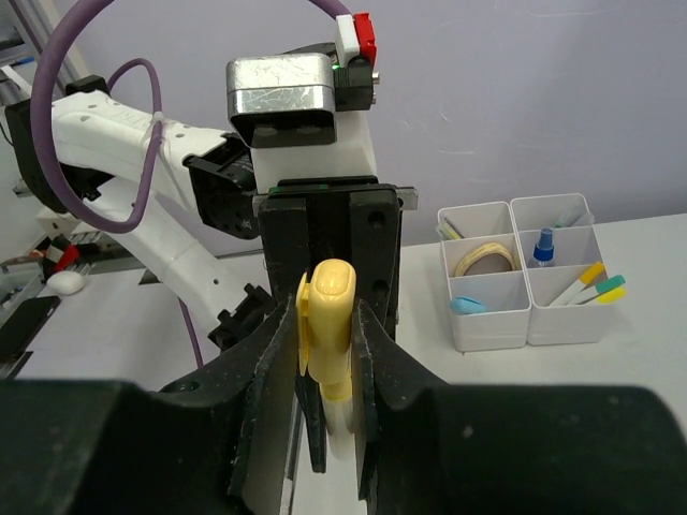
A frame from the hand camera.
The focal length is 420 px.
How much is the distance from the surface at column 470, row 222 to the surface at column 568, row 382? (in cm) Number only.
23.7
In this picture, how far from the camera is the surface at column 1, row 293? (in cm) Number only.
209.8
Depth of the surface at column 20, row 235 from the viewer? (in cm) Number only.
213.5
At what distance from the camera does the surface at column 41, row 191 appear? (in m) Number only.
0.421
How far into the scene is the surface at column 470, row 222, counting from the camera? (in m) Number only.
0.588
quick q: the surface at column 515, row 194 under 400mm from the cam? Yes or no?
no
